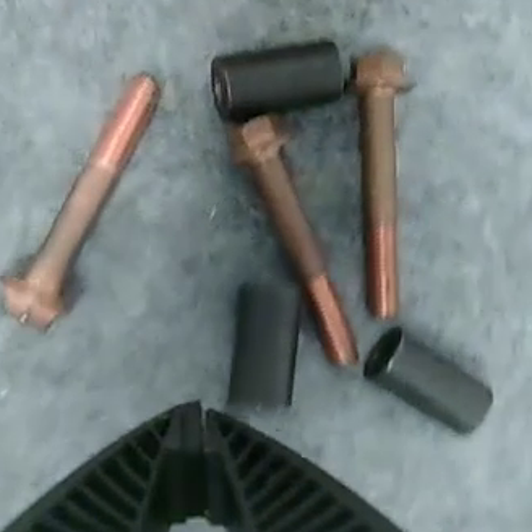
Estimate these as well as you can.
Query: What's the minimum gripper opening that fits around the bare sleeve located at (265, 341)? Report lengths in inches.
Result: 0.6 inches.
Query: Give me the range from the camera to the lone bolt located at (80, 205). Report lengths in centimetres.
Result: 17.0 centimetres.
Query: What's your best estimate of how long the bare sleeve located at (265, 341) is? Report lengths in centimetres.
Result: 3.2 centimetres.
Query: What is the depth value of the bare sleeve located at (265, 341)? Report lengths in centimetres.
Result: 17.9 centimetres.
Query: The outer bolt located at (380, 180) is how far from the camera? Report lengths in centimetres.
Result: 18.1 centimetres.
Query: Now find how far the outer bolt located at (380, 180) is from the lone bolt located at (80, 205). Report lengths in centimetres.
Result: 7.3 centimetres.
